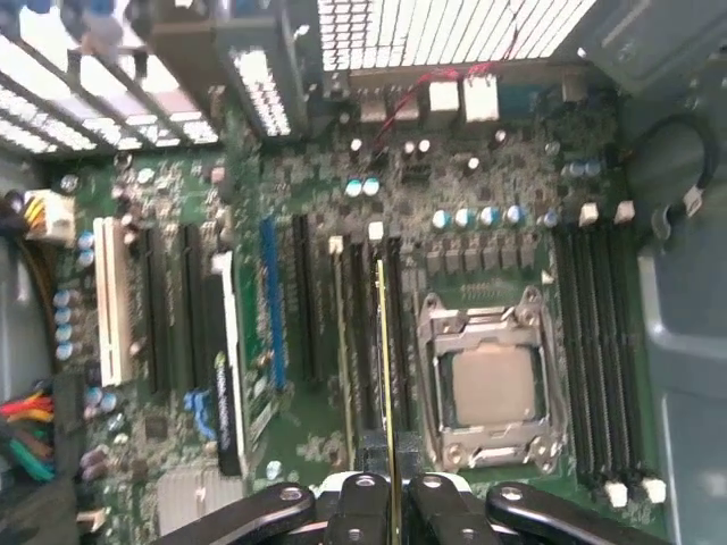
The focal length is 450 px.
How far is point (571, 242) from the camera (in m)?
0.252
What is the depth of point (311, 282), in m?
0.244
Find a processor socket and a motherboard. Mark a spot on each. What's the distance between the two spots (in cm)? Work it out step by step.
Processor socket: at (493, 402), depth: about 24.0 cm
Motherboard: at (400, 303), depth: about 24.7 cm
Offset in the image plane: about 7.2 cm
Depth offset = 24.7 - 24.0 = 0.7 cm
Total distance = sqrt(offset in the image plane^2 + depth offset^2) = sqrt(7.2^2 + 0.7^2) = 7.2 cm
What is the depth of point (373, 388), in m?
0.243
